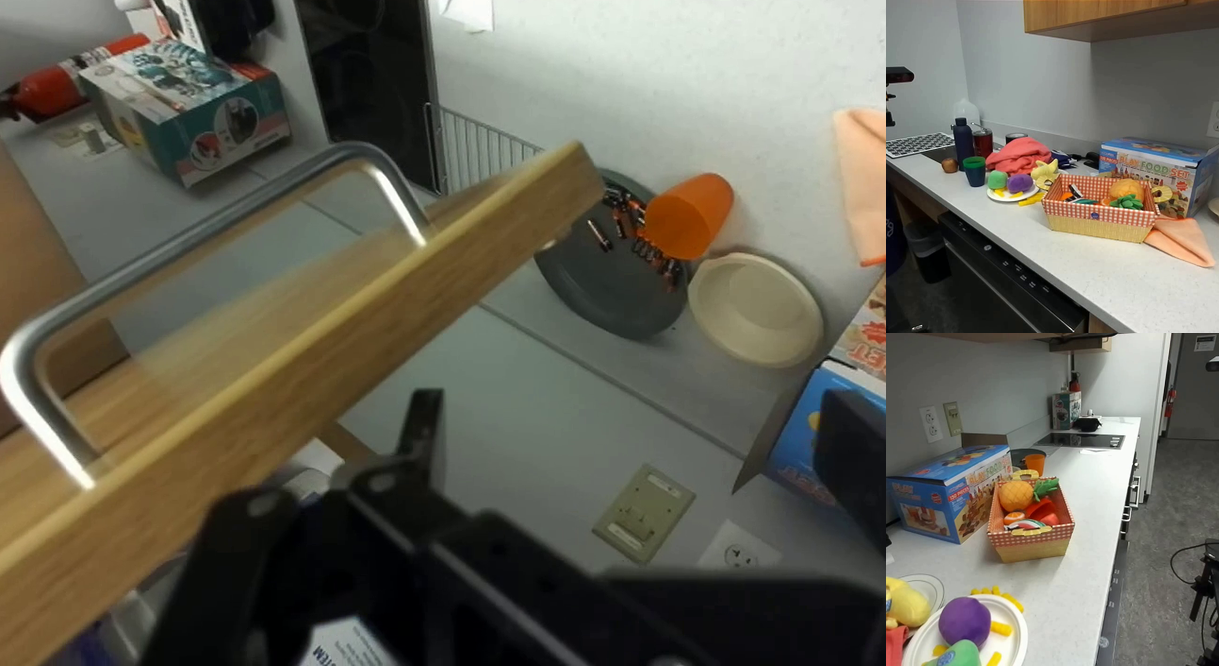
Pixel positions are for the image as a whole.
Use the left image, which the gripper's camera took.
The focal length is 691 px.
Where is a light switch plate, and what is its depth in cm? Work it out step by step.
Pixel: (644, 514)
Endpoints: (618, 494), (670, 533)
Span in pixels = sqrt((670 - 618)^2 + (533 - 494)^2) = 65 px
Actual span ≈ 7.3 cm
Distance from the camera = focal length * actual span / span in pixels = 691 * 7.3 / 65 = 77.6 cm
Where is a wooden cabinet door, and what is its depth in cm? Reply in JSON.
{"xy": [291, 393], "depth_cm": 15.1}
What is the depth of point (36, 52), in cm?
146.9
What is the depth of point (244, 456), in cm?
14.6
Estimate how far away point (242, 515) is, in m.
0.10
